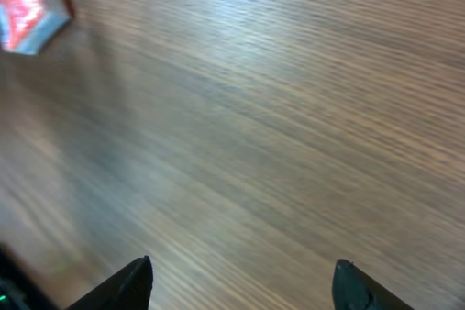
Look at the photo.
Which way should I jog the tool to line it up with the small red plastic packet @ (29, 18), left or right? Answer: left
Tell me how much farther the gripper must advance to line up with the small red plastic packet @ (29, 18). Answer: ~214 millimeters
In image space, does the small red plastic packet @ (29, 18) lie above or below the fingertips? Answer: above
